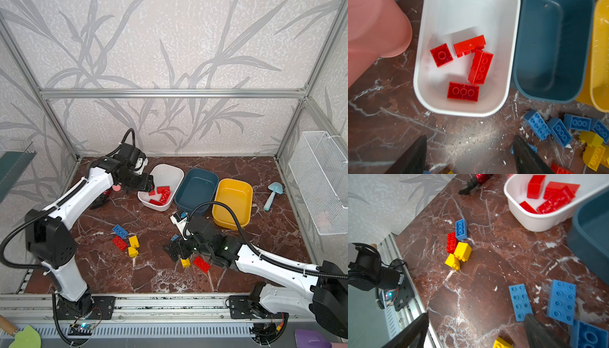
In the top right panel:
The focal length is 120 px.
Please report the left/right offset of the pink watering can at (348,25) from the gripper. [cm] Left by 12.4 cm.
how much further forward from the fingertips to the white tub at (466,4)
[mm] About 233 mm.
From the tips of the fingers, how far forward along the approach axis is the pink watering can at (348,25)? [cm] About 7.0 cm.
